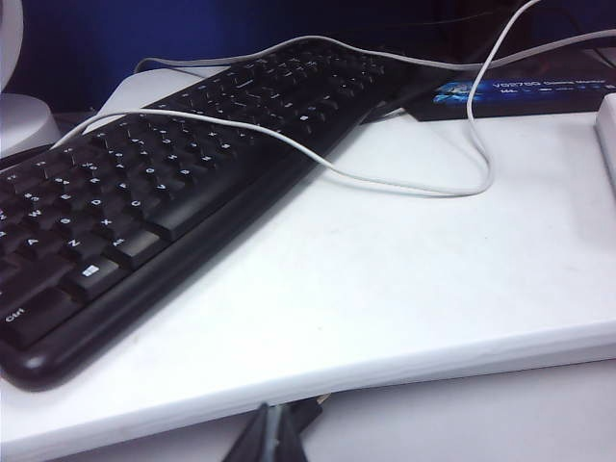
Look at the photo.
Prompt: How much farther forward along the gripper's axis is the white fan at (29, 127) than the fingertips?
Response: Only counting the approach direction, the white fan at (29, 127) is forward of the fingertip plane by 29.7 centimetres.

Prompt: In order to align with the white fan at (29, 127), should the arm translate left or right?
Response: In the photo, the white fan at (29, 127) is found to the left of the gripper.

